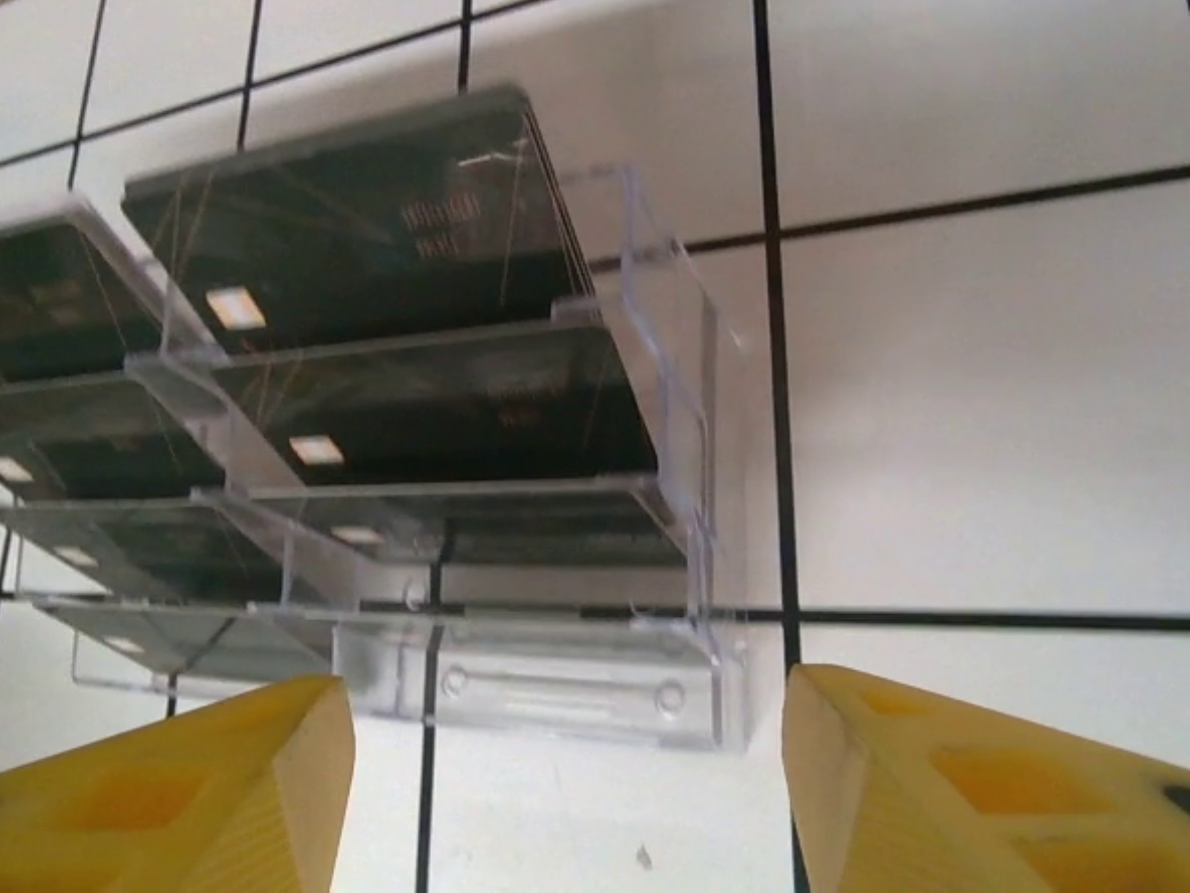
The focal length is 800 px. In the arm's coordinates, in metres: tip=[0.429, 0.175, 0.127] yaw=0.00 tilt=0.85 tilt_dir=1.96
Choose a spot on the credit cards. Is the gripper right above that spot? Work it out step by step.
Credit cards: pixel (366, 228)
Going straight down, the gripper lands at: (745, 687)
Gap right in the picture ≈ -0.039 m
Gap up in the picture ≈ 0.079 m
Picture right, in the arm's axes = (cos(yaw), sin(yaw)) = (cos(0.00), sin(0.00)) = (1.000, 0.000)
Picture up, in the arm's axes = (-sin(yaw), cos(yaw)) = (0.000, 1.000)
Move = gap right * picture right + gap up * picture up = -0.039 * (1.000, 0.000) + 0.079 * (0.000, 1.000) = (-0.039, 0.079) m
Goal = tip + move = (0.429, 0.175) + (-0.039, 0.079) = (0.390, 0.254) m
Distance to move = sqrt((-0.039)^2 + 0.079^2) = 0.088 m
Lined up (within 0.02 m)? 0.088 >= 0.02, so no
